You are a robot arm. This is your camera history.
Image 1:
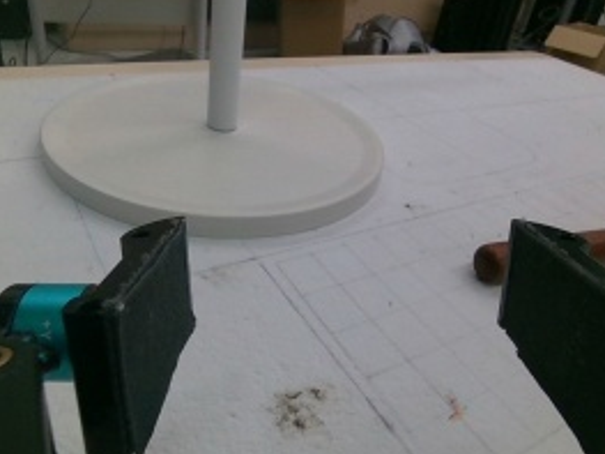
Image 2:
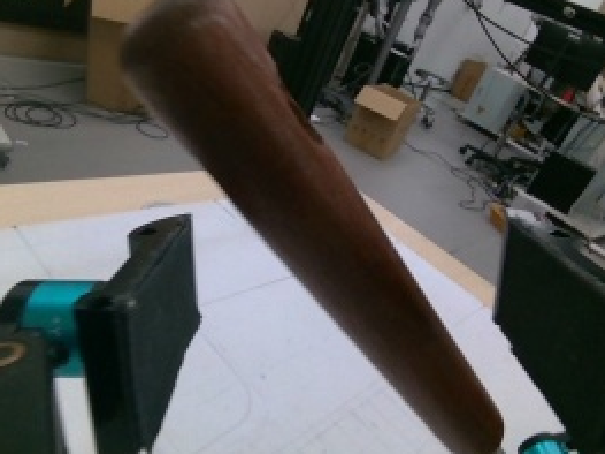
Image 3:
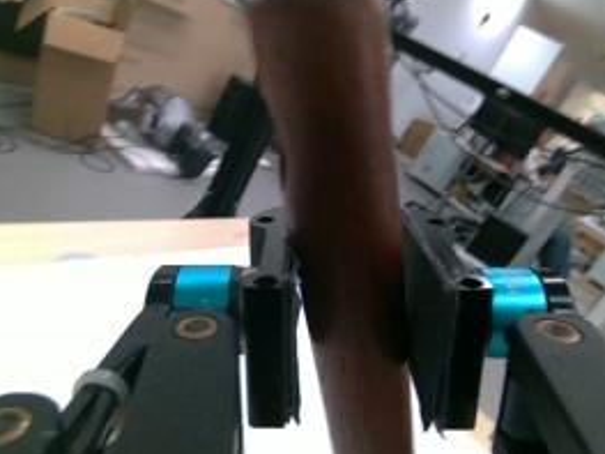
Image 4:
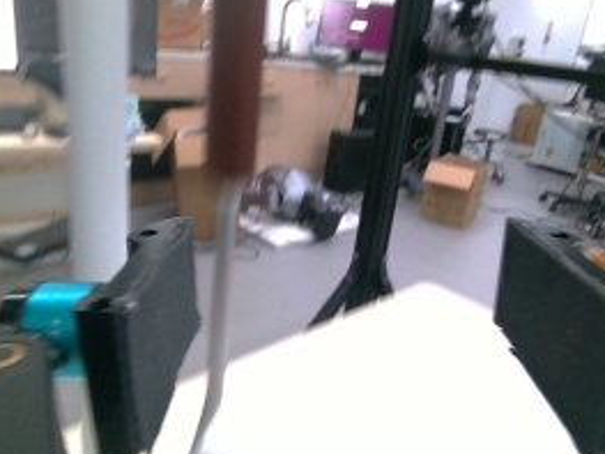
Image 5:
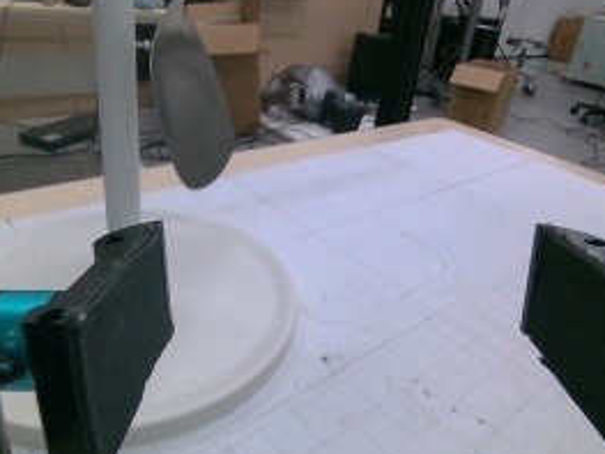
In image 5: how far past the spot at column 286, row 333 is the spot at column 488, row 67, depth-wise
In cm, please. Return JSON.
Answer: {"value_cm": 259.3}
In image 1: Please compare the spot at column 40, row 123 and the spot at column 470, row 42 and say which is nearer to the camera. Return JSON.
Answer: {"value": "spot at column 40, row 123"}
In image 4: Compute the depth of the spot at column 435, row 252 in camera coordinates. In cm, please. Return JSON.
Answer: {"value_cm": 268.3}
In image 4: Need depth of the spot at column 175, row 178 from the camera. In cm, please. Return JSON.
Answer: {"value_cm": 233.3}
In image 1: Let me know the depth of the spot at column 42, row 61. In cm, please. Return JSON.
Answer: {"value_cm": 182.2}
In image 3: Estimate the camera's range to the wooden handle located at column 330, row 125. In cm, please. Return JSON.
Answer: {"value_cm": 7.8}
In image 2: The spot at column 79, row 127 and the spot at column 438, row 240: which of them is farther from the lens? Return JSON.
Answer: {"value": "spot at column 438, row 240"}
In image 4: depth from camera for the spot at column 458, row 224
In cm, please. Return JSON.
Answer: {"value_cm": 300.8}
